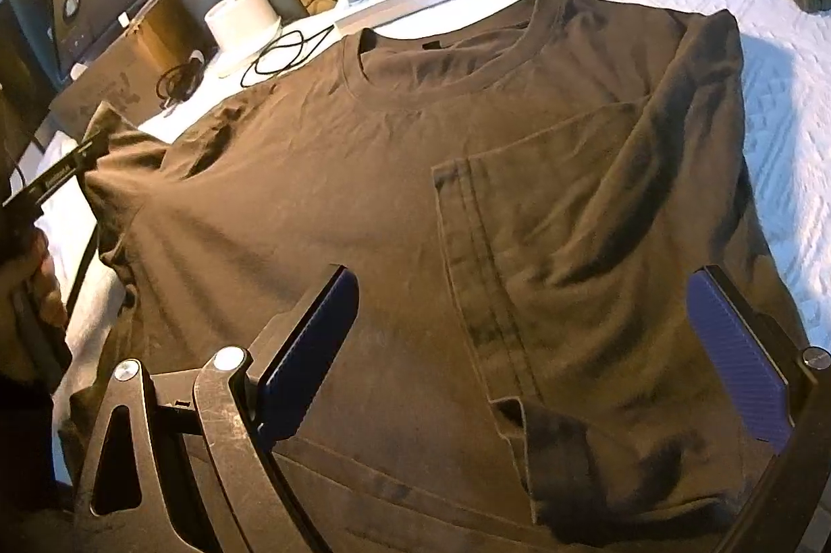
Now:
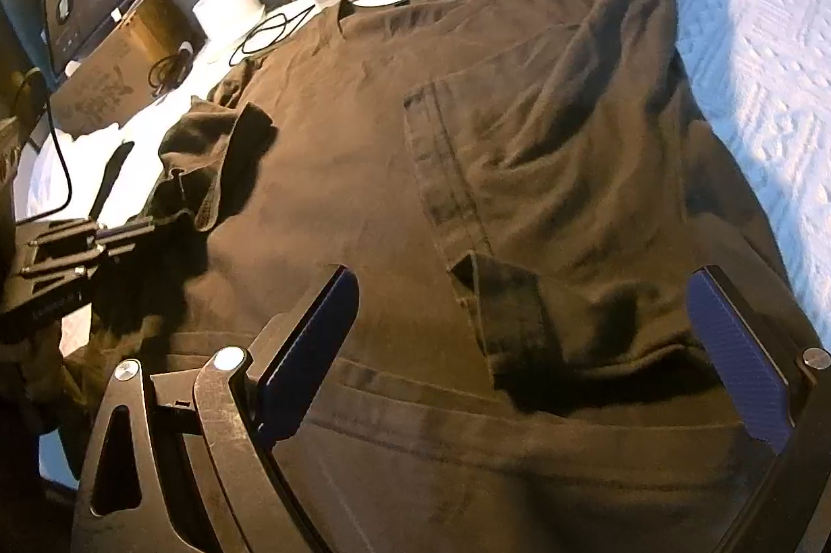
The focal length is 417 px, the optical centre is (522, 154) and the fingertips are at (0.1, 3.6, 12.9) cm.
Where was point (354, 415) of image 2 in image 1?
[390, 528]
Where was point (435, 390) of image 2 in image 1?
[474, 514]
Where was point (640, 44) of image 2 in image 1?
[705, 148]
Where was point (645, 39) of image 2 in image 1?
[711, 142]
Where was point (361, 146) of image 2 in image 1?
[385, 224]
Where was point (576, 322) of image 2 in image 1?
[622, 475]
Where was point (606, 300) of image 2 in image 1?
[653, 455]
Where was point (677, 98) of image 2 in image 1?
[743, 227]
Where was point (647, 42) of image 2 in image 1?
[713, 147]
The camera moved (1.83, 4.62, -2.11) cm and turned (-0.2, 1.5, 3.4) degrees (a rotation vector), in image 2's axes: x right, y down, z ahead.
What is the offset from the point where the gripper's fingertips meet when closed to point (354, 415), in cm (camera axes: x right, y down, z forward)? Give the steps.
Match in image 1: (390, 528)
Lens distortion: too large to triangulate
Estimated depth ~ 12.3 cm
Right of the camera ~ -6.3 cm
Down from the camera ~ 9.7 cm
From the fingertips = (right, down, depth) - fingertips = (-6.3, 9.7, 12.3) - (0.1, 3.6, 12.9) = (-6.4, 6.1, -0.6) cm
Would the fingertips close on that exact spot? no
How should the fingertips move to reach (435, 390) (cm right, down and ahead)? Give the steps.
Match in image 1: (474, 514)
Lens distortion: too large to triangulate
Estimated depth ~ 12.7 cm
Right of the camera ~ -3.1 cm
Down from the camera ~ 8.3 cm
From the fingertips = (right, down, depth) - fingertips = (-3.1, 8.3, 12.7) - (0.1, 3.6, 12.9) = (-3.2, 4.7, -0.2) cm
Would the fingertips close on that exact spot? no
